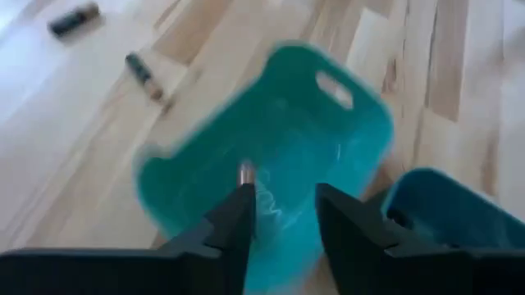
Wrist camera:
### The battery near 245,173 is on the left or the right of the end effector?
Left, judging by the image.

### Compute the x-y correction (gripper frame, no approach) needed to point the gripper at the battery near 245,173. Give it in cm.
The gripper should go 2.5 cm left and 3.3 cm down.

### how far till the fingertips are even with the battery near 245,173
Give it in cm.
The battery near 245,173: 9.4 cm.

